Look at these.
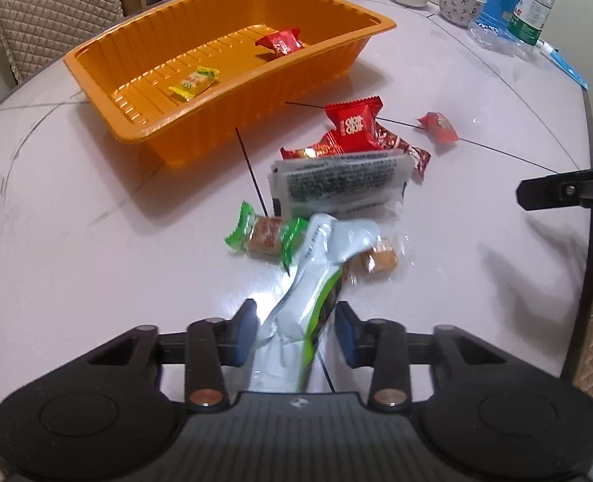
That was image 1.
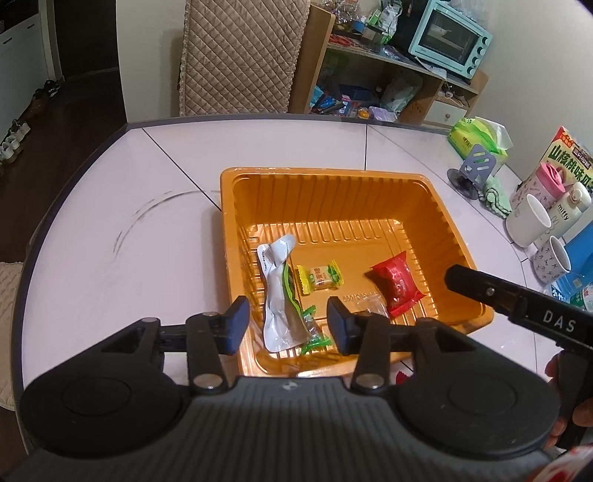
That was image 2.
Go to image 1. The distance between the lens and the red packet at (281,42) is 272 mm.
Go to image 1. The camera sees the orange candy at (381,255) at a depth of 187 mm.
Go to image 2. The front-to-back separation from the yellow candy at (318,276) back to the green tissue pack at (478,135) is 232 mm.
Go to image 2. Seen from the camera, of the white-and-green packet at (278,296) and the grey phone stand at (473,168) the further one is the grey phone stand.
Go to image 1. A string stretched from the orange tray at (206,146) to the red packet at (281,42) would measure 142 mm.
